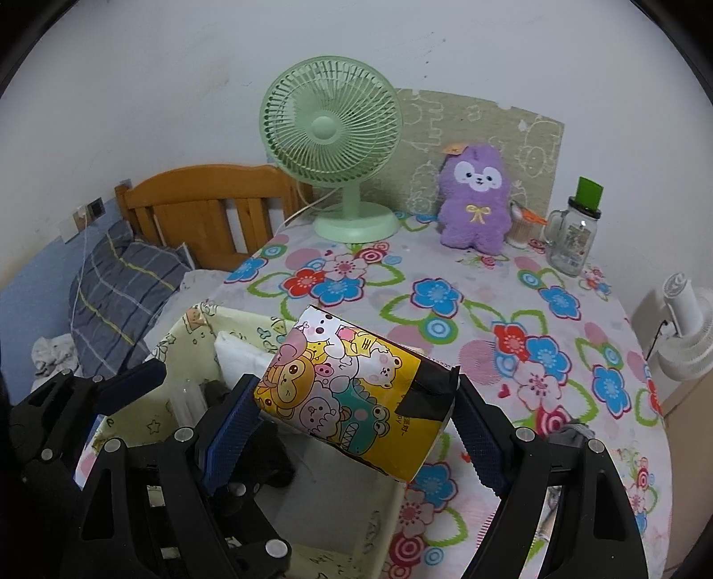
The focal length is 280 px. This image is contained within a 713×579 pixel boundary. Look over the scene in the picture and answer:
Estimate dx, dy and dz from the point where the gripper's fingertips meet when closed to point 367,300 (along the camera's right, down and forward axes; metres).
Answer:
(0.017, -0.043, 0.234)

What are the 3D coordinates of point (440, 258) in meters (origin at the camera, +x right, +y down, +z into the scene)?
(0.144, -0.078, 0.440)

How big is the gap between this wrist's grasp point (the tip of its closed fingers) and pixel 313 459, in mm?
117

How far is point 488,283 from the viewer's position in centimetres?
38.7

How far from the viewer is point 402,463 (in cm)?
8.4

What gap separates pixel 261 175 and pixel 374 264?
40.7 cm

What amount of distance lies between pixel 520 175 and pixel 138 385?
66.6 centimetres

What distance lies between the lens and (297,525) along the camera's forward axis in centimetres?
15.5

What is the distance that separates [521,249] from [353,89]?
423 millimetres

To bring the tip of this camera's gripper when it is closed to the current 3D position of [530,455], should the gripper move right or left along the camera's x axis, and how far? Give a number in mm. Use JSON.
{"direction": "right", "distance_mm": 49}

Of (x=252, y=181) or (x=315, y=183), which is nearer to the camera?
(x=315, y=183)

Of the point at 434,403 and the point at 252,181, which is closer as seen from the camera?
the point at 434,403

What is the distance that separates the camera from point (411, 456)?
85 mm

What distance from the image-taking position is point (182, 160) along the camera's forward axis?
0.654m

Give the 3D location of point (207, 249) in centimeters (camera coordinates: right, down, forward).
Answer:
(-50.2, -19.1, 83.2)

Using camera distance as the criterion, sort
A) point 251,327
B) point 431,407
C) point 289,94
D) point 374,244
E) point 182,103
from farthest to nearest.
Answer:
1. point 182,103
2. point 374,244
3. point 289,94
4. point 251,327
5. point 431,407

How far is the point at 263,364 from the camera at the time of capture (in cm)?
18.8

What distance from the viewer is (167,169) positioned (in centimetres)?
68.6

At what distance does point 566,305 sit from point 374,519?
0.406 metres

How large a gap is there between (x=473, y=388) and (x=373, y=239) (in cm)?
41.7

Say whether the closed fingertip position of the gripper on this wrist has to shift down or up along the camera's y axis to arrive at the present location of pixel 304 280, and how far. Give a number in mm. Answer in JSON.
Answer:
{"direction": "up", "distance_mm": 73}

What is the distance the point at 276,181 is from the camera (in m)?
0.600

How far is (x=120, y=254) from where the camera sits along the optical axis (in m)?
0.748

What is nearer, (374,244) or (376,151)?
(376,151)

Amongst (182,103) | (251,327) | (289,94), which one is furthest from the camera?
(182,103)

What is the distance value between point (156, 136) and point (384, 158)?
2.731ft

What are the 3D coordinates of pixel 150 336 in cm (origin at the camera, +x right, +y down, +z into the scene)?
(-41.9, 6.3, 44.9)
